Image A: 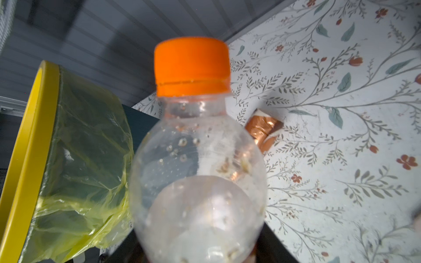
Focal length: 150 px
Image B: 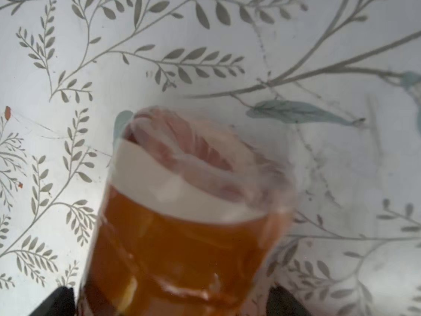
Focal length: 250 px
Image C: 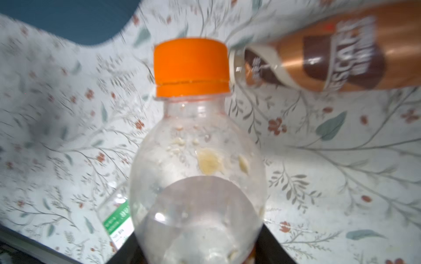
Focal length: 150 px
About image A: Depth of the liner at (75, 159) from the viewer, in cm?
16.1 cm

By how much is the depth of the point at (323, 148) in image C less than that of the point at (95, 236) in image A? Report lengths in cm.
4.8 cm

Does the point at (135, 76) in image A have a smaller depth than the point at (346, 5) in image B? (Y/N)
N

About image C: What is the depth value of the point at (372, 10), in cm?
9.9 cm

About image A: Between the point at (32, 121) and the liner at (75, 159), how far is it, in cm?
4.9 cm

